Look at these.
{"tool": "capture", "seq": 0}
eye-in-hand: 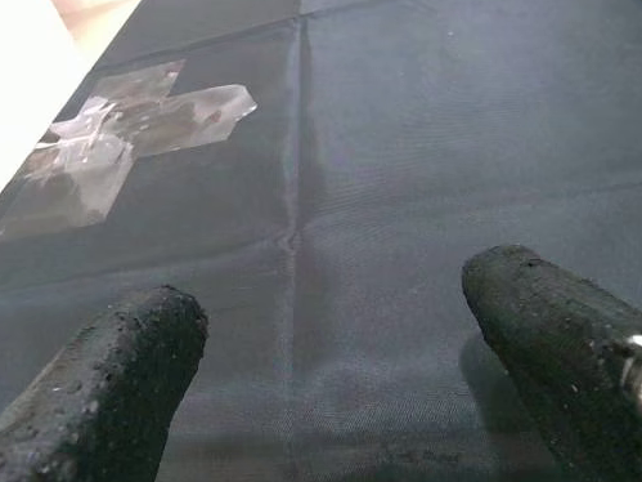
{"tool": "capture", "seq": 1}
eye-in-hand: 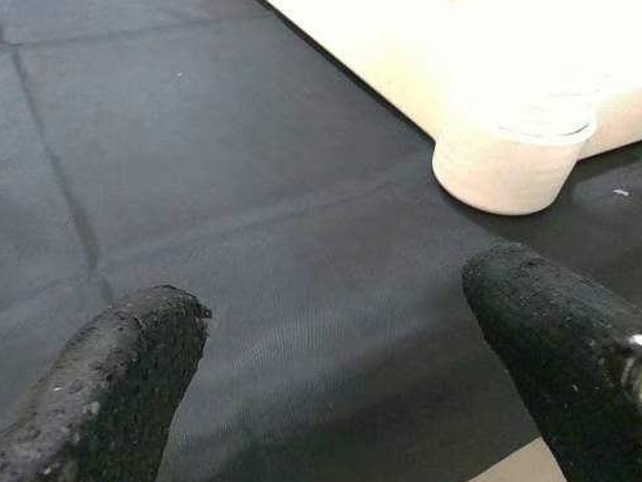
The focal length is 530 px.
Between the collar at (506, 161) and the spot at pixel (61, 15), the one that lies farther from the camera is the spot at pixel (61, 15).
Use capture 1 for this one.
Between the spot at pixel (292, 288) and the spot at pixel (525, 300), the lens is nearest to the spot at pixel (525, 300).
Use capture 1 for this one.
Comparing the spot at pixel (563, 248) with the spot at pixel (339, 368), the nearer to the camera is the spot at pixel (339, 368).
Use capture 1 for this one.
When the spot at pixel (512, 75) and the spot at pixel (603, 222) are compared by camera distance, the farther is the spot at pixel (603, 222).
